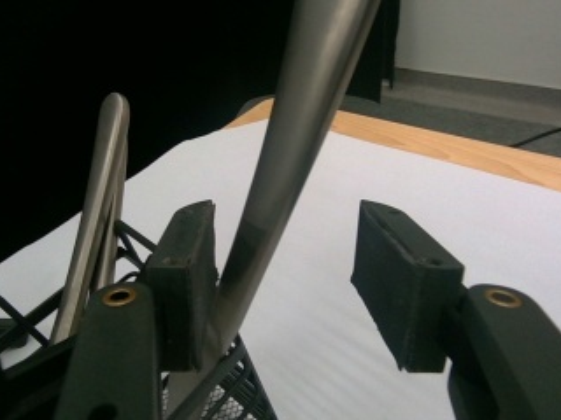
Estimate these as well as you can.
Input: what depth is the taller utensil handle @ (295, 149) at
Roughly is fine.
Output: It's about 8 cm away.
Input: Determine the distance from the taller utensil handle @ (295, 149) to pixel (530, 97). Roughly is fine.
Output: Estimated: 182 cm.
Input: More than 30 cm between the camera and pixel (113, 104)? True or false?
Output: false
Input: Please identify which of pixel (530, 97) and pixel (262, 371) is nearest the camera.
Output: I'd say pixel (262, 371).
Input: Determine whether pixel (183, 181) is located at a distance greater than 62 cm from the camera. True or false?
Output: false
